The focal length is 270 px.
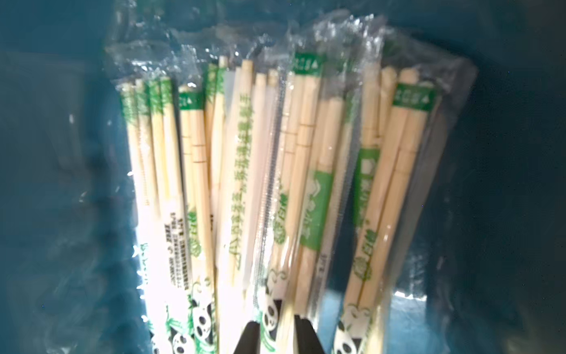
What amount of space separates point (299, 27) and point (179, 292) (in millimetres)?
111

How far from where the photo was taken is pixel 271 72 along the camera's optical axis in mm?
94

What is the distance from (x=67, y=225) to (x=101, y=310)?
0.140 feet

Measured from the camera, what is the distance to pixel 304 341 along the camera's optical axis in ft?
0.265

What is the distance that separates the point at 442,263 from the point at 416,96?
5.7 cm

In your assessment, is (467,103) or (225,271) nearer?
(467,103)

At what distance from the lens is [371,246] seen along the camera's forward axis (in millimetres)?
92

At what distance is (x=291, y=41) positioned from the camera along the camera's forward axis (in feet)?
0.298

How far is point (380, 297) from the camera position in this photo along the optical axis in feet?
0.316

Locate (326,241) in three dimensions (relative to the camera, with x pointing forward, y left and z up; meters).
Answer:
(0.100, -0.016, -0.022)

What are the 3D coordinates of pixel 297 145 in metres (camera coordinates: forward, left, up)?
(0.094, -0.005, 0.010)

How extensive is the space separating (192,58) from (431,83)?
8.1 centimetres

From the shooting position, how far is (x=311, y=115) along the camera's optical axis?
91 mm

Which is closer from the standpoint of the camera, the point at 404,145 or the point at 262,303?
the point at 404,145

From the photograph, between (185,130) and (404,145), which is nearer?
(404,145)

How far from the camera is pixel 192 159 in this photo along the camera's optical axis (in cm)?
10.8

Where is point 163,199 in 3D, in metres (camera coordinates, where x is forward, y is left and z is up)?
(0.116, 0.051, -0.009)

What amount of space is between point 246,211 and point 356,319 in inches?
2.14

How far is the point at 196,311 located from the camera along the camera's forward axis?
0.393 feet

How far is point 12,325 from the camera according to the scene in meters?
0.098
